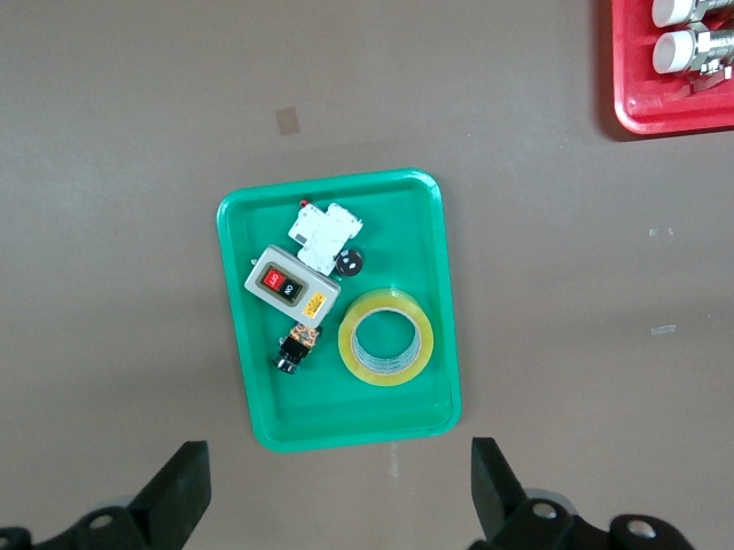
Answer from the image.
Please report the distance between the fingertips and the tray at (345, 430). A rough figure will do.
=> 43 centimeters
